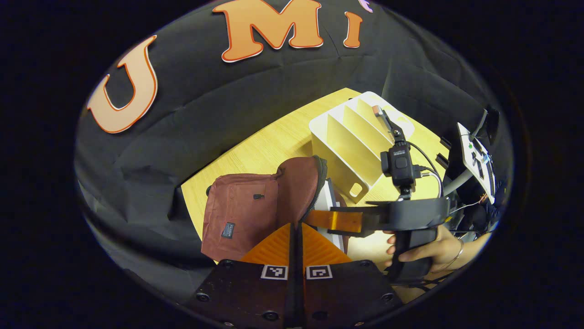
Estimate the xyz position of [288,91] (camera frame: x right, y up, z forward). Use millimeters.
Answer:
(-9, 337, 508)

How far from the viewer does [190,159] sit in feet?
1.474

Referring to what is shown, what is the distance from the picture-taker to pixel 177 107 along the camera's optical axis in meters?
0.279

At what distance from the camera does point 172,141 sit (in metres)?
0.341

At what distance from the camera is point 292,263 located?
0.079 m

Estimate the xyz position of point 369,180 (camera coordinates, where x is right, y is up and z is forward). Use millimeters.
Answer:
(258, -51, 428)

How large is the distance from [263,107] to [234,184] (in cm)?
33.2

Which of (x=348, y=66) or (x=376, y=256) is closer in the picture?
(x=376, y=256)

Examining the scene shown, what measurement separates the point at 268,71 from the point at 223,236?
562mm

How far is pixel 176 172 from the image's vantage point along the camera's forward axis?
43.1cm

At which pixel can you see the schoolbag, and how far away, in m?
[255, 210], 0.355 m

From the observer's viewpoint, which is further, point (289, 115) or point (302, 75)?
point (289, 115)

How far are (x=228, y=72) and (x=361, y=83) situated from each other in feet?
3.112

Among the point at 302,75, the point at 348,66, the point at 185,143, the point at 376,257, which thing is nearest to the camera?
the point at 376,257

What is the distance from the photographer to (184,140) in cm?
37.3

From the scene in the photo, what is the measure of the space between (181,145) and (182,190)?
9.54 inches

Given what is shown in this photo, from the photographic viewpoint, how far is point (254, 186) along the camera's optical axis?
1.297 feet

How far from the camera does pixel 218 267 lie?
6.1 cm
